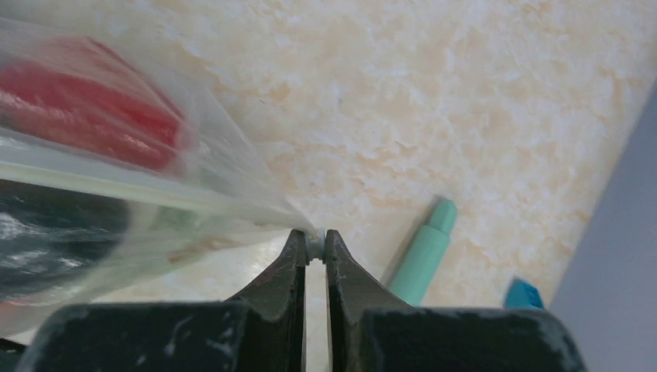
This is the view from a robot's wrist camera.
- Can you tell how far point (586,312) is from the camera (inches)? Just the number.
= 17.0
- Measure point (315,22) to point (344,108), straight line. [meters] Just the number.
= 0.083
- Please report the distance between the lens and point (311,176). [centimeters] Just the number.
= 31.7
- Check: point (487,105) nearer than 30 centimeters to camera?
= No.
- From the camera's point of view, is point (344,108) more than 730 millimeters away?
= No.
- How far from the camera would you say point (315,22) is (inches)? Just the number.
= 12.1
